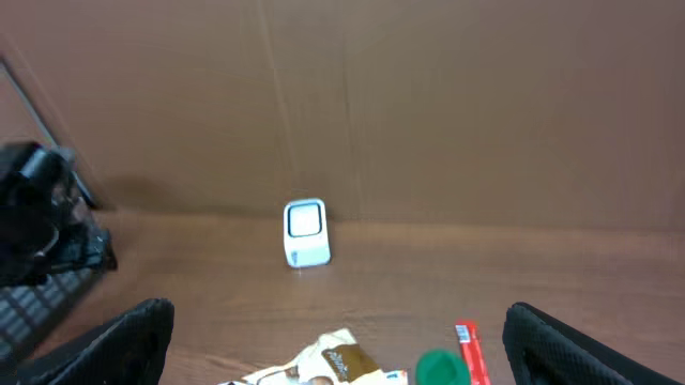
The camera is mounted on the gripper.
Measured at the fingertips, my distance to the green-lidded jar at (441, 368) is 403mm.
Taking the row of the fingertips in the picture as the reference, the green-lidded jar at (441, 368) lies below it.
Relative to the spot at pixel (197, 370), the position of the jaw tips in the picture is higher.
